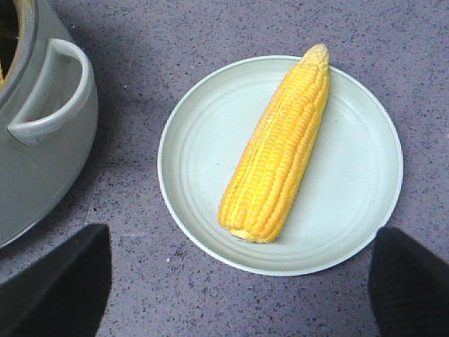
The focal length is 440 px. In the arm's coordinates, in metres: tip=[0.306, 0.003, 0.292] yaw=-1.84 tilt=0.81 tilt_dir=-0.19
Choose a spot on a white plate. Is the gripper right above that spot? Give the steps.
White plate: at (349, 188)
Spot straight below the gripper: (264, 318)
Offset right in the picture ≈ 0.071 m
Offset up in the picture ≈ 0.099 m
Picture right, in the arm's axes = (cos(yaw), sin(yaw)) = (cos(-1.84), sin(-1.84)) = (-0.266, -0.964)
Picture up, in the arm's axes = (-sin(yaw), cos(yaw)) = (0.964, -0.266)
Move = offset right * picture right + offset up * picture up = 0.071 * (-0.266, -0.964) + 0.099 * (0.964, -0.266) = (0.077, -0.095) m
New position = tip + move = (0.306, 0.003) + (0.077, -0.095) = (0.383, -0.092) m
Length of the move = sqrt(0.077^2 + (-0.095)^2) = 0.122 m
Lined up (within 0.02 m)? 0.122 >= 0.02, so no
